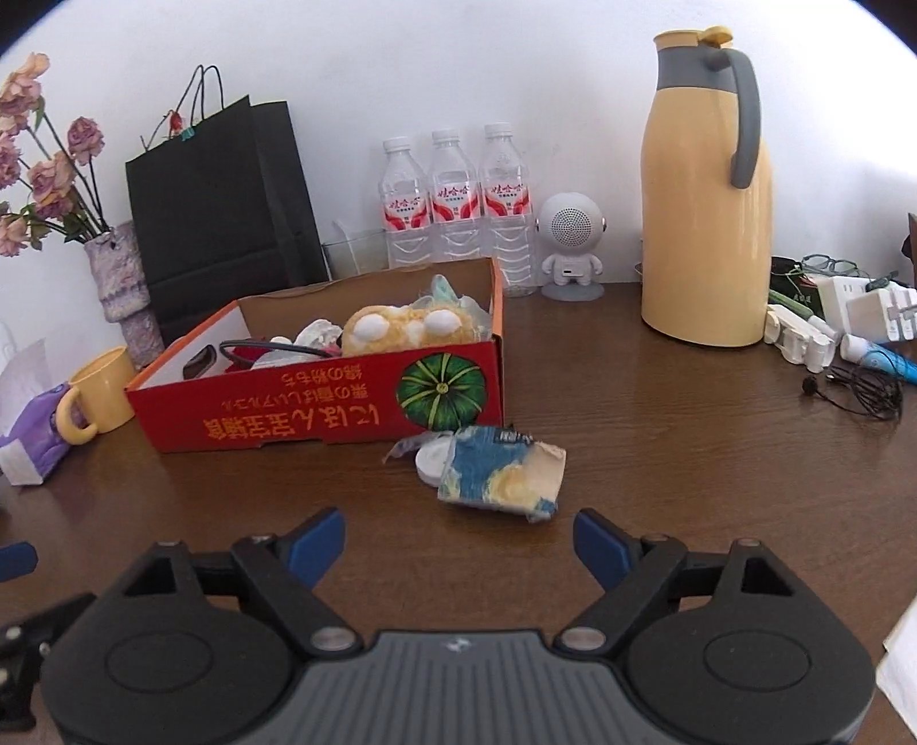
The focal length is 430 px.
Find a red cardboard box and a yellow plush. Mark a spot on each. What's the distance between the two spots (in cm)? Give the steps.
Red cardboard box: pixel (342, 399), depth ~ 27.8 cm
Yellow plush: pixel (373, 329), depth ~ 28.8 cm
Difference in the image plane ~ 5.2 cm
Depth difference = 28.8 - 27.8 = 1.0 cm
Straight-line distance = sqrt(difference in the image plane**2 + depth difference**2) = sqrt(5.2**2 + 1.0**2) = 5.3 cm
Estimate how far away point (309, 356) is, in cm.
34.3
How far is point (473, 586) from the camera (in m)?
0.191
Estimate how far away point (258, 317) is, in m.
0.483
